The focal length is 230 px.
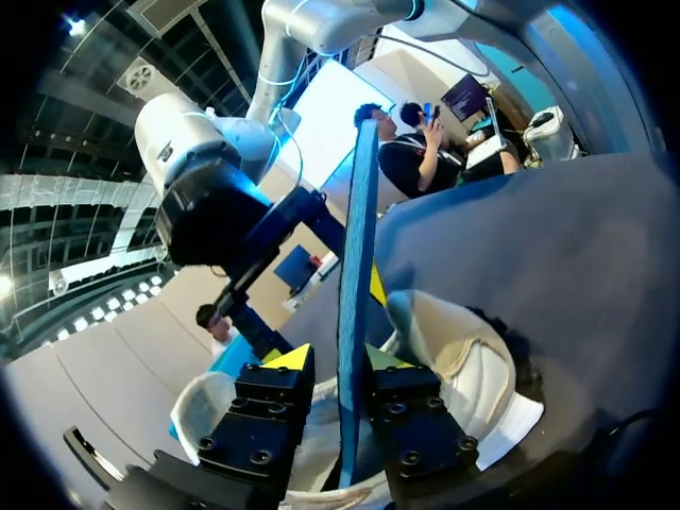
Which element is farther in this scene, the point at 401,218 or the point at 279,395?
the point at 401,218

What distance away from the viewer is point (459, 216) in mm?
374

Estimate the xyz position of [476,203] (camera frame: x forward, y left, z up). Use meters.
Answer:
(0.348, -0.254, 0.104)

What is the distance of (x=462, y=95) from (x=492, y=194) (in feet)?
7.392

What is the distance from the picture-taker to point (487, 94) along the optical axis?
4.471 feet

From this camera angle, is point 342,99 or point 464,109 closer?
point 342,99

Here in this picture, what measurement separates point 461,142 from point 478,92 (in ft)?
2.658

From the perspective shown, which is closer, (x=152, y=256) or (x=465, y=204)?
(x=465, y=204)

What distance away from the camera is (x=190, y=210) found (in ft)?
0.333

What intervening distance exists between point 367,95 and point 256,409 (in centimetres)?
182.7

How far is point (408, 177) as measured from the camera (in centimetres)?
116.7

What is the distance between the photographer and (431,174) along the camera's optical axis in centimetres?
110.0

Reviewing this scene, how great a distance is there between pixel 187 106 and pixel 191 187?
180 mm

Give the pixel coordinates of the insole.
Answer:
(359, 234)

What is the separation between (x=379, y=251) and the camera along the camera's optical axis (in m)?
0.642

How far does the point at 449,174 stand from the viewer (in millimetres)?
1115

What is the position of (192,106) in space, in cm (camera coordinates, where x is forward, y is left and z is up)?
(17.8, 17.3, 18.3)

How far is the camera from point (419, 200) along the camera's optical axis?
69.6cm
